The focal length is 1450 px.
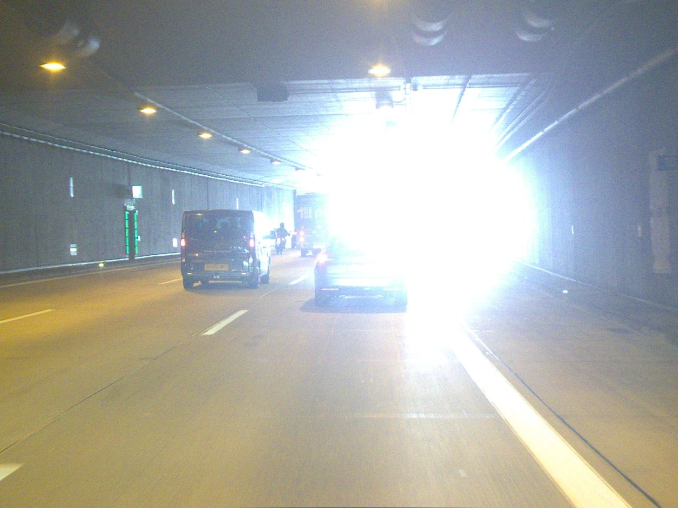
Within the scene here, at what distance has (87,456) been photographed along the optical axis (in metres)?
9.62

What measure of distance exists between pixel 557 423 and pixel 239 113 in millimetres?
34705

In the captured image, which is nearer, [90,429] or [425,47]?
[90,429]

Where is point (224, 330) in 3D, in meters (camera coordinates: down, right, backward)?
(1.11, -1.65, -20.99)

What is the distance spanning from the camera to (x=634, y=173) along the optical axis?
28.5 m

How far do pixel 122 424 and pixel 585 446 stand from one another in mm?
3537

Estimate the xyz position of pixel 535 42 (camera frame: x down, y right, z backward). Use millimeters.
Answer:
(-4662, 4366, -32163)

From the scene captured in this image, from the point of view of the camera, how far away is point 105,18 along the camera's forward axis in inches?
1134

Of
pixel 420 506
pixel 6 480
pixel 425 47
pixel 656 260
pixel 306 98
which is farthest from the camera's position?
pixel 306 98

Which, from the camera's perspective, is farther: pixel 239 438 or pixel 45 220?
pixel 45 220

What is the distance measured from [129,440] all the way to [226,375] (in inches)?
177

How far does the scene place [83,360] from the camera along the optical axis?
16.4 metres

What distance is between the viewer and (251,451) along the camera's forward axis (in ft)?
32.5

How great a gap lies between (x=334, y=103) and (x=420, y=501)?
3553 cm

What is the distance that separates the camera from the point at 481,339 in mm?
19694

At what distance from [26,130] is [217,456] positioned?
36.1m

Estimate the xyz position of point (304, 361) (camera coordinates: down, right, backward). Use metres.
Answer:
(1.20, -0.39, -16.33)

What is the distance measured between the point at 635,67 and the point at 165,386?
16782 mm

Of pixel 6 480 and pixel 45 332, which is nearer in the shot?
pixel 6 480

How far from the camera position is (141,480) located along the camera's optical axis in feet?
28.6

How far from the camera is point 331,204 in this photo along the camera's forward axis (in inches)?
2796

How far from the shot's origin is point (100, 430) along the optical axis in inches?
422

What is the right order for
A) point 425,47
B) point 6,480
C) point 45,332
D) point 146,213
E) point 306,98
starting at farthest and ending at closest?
1. point 146,213
2. point 306,98
3. point 425,47
4. point 45,332
5. point 6,480
